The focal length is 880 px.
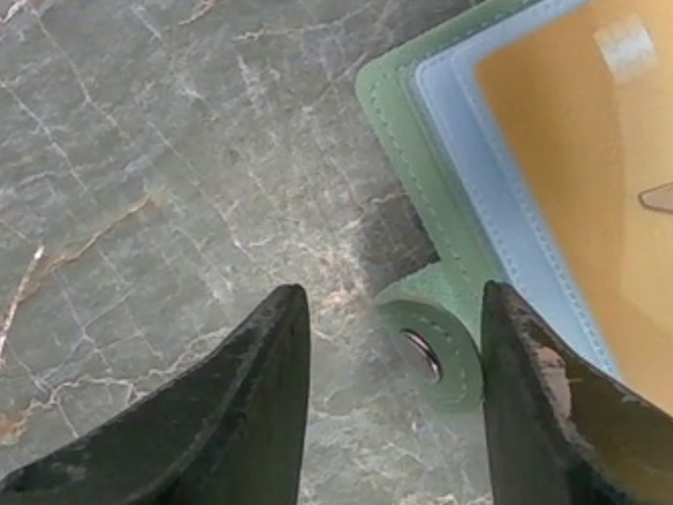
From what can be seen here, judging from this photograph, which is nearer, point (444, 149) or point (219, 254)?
point (444, 149)

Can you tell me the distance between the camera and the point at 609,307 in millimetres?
160

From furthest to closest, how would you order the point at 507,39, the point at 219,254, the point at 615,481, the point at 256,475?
the point at 219,254
the point at 507,39
the point at 256,475
the point at 615,481

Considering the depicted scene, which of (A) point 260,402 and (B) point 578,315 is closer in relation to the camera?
(A) point 260,402

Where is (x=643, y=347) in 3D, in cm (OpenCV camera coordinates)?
(5.7, 1.8, 16.1)

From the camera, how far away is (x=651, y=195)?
154mm

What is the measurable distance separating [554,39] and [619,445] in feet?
0.30

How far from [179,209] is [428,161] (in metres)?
0.05

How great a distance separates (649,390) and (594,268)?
0.084 feet

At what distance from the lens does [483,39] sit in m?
0.16

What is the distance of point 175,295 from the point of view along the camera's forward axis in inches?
7.49

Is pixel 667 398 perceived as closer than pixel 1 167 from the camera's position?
Yes

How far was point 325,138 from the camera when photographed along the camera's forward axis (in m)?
0.17

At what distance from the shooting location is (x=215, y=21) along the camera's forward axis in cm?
17.5

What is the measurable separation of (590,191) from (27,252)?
120 millimetres

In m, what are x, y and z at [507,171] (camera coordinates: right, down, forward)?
(0.032, -0.015, 0.159)

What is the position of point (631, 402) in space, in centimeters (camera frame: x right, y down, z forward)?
(3.2, 1.6, 9.3)

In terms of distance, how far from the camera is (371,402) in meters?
0.19

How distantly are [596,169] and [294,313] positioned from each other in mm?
63

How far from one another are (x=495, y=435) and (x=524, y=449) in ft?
0.10

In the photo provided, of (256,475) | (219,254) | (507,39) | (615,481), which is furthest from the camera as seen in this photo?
(219,254)

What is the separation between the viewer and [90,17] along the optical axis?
0.18 metres

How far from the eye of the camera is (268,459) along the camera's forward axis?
0.336 ft
